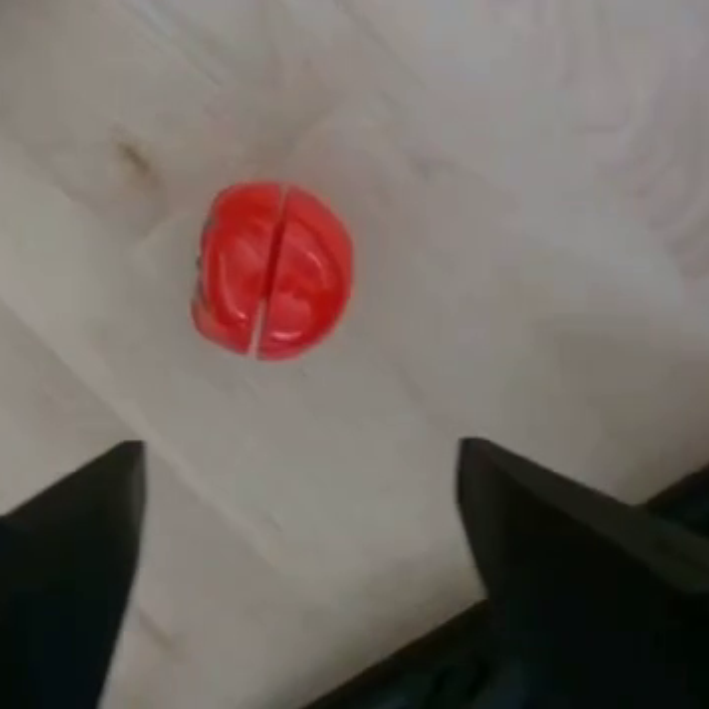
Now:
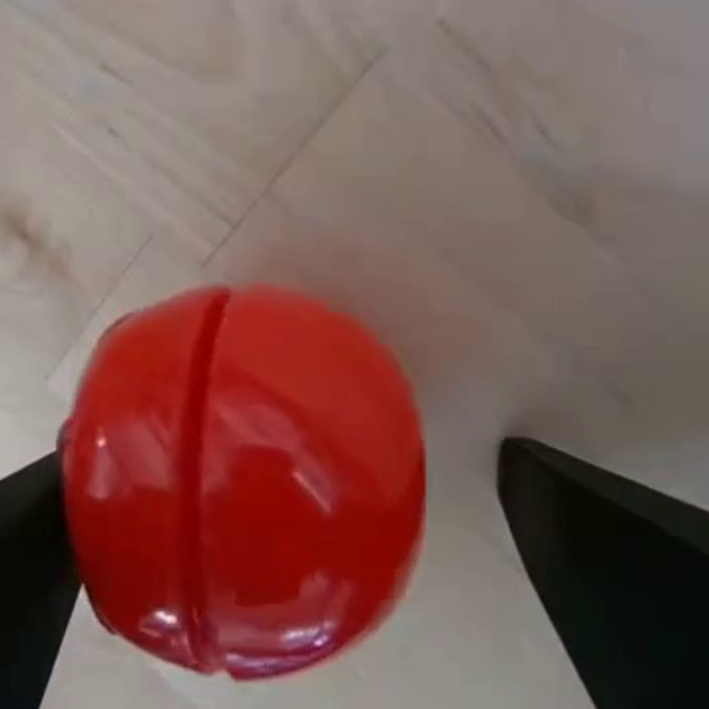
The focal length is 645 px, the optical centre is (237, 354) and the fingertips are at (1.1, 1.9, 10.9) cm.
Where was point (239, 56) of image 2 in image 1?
[280, 79]
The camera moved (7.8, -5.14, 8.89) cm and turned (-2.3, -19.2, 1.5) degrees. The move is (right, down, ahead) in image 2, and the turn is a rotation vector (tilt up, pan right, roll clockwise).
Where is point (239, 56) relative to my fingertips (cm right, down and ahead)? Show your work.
In image 1: (280, 79)
Lens distortion: small
With the camera's turn undone = (280, 79) rotated by (2.3, 19.2, -1.5) degrees = (505, 19)
Disparity in x = 505 − 239 = 266 px
Pixels from centre = 505 − 237 = 268 px
Depth = (focal length × move right − pixels from centre × move ahead) / disparity = (645 × 7.8 − 268 × 8.89) / 266 = (5031 − 2382.52) / 266 = 2648.48 / 266 = 10.0 cm
Right of the camera = (x − centre x) × depth / focal length = (239 − 237) × 10.0 / 645 = 0.0 cm
Down from the camera = (y − centre y) × depth / focal length = (56 − 354) × 10.0 / 645 = -4.6 cm
Offset = (right, down, depth) − fingertips = (0.0, -4.6, 10.0) − (1.1, 1.9, 10.9) = (-1.1, -6.5, -0.9) cm
Between the fingers? no
